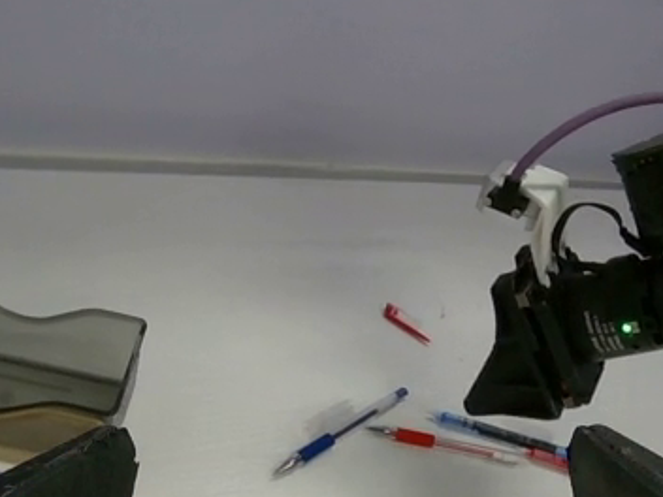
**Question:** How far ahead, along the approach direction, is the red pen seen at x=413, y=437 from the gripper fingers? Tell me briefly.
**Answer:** 8.9 inches ahead.

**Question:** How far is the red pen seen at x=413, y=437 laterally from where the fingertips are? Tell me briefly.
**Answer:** Around 1.3 inches to the right.

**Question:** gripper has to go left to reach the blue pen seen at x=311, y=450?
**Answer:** Yep

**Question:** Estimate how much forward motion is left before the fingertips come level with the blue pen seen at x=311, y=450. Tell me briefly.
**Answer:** 7.8 inches in the pointing direction.

